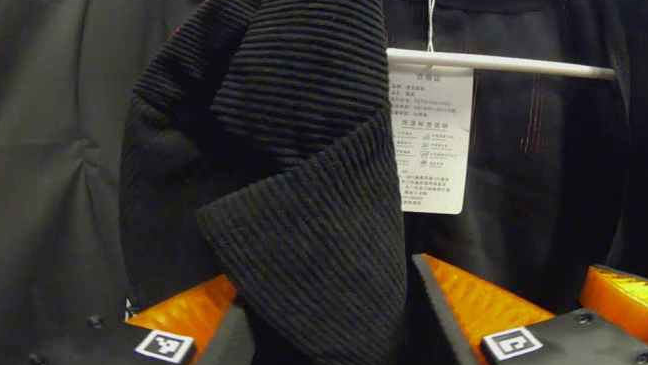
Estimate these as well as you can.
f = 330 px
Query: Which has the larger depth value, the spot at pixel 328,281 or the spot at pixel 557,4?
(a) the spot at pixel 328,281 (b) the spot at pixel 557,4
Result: b
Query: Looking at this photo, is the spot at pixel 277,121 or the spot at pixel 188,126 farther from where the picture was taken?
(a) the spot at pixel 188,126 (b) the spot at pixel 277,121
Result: a
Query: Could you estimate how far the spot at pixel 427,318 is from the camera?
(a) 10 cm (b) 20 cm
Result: a
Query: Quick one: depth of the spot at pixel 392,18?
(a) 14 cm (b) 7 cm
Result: a
